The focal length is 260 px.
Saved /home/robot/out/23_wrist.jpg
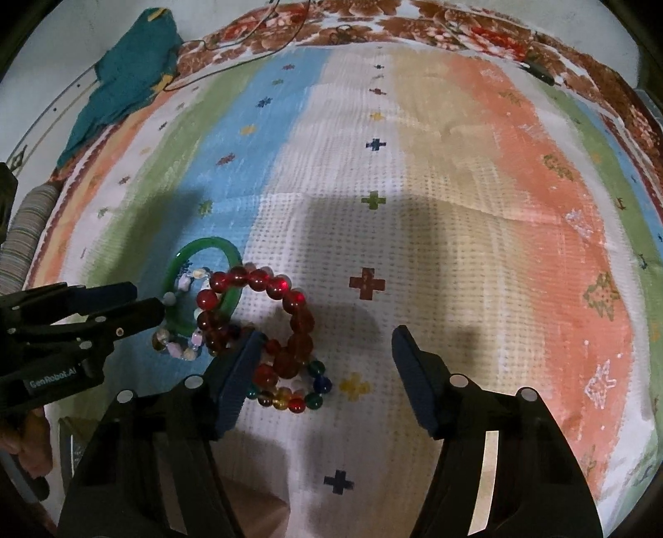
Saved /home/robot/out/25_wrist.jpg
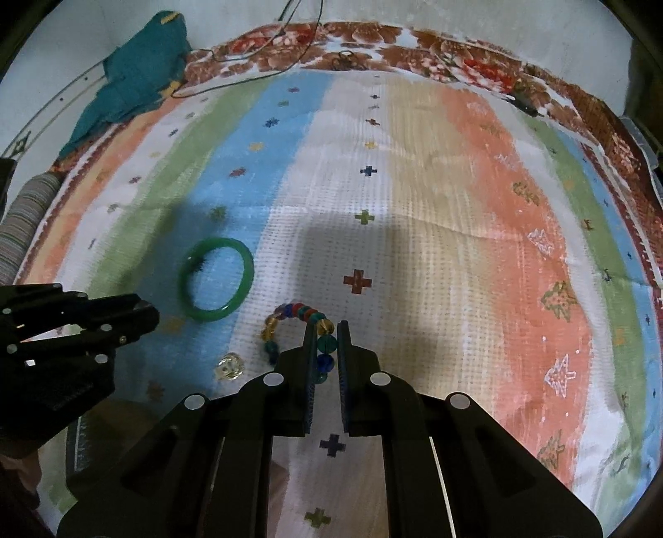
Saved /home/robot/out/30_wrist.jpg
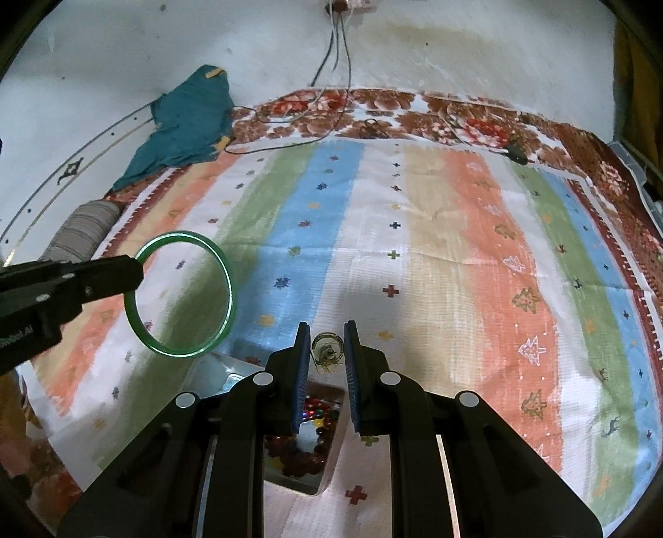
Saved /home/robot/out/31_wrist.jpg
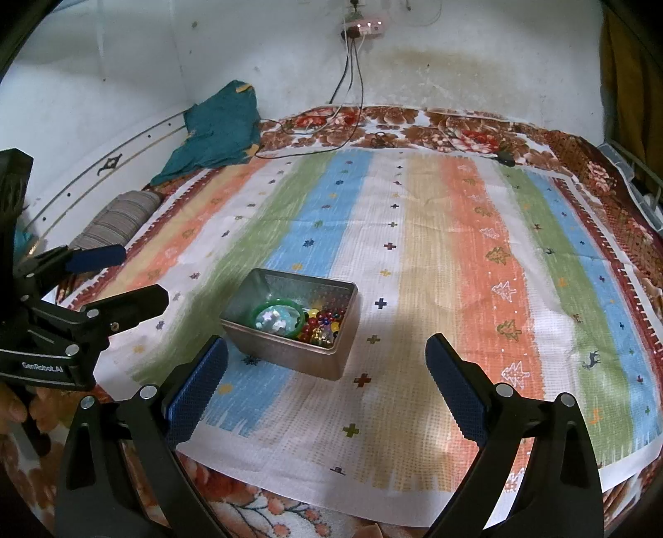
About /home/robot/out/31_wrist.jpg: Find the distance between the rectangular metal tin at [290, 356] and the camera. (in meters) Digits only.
0.254
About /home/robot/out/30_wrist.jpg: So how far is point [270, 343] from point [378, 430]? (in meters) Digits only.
0.230
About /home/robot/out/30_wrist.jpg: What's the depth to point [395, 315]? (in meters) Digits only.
0.278
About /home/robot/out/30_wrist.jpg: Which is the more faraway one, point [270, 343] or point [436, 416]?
point [270, 343]
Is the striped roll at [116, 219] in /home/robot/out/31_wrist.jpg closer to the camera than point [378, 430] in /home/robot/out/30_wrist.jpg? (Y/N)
N
